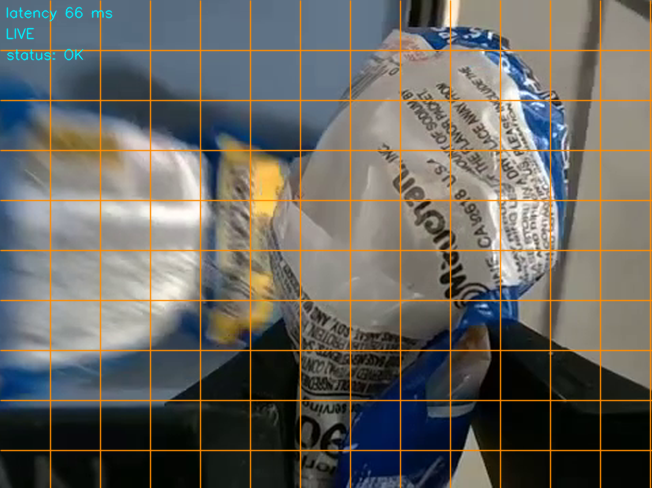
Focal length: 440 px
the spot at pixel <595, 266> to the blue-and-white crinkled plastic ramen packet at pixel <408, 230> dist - 180 centimeters
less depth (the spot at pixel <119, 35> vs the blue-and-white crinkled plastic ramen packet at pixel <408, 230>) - the blue-and-white crinkled plastic ramen packet at pixel <408, 230>
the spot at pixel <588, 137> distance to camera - 152 centimeters
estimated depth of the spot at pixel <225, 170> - 25 centimeters
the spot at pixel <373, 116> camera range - 7 centimeters
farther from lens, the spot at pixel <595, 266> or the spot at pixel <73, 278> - the spot at pixel <595, 266>
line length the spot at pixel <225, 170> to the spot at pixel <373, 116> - 19 centimeters
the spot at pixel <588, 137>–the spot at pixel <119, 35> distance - 167 centimeters
